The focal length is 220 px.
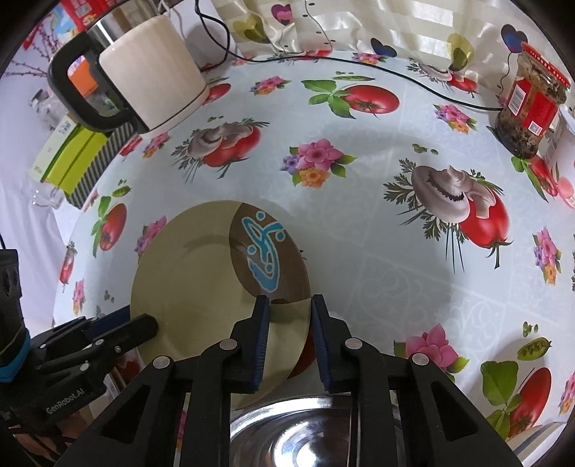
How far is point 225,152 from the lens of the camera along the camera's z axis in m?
0.207

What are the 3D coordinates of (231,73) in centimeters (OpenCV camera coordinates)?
(-10.0, -31.1, 30.3)

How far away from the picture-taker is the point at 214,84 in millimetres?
298

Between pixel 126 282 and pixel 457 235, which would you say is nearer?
pixel 457 235

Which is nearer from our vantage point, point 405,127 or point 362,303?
point 362,303

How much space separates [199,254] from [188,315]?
0.046m

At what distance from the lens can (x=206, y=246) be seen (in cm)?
15.5

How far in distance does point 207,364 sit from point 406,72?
0.372 metres

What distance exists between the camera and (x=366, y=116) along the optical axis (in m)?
0.185

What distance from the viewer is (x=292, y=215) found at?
16.1 cm

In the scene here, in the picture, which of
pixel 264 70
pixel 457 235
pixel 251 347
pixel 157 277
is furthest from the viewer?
pixel 264 70

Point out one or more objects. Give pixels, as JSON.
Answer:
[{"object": "steel bowl", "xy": [295, 431]}, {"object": "jar", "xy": [528, 108]}, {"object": "kettle", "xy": [151, 72]}]

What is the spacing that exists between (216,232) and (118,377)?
16.9 centimetres

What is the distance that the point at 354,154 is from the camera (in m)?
0.169

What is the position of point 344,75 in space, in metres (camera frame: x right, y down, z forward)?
(0.077, -0.224, 0.224)

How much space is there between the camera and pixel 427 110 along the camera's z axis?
173mm

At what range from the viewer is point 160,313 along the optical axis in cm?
14.5

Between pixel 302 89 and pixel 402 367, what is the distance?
0.288 meters
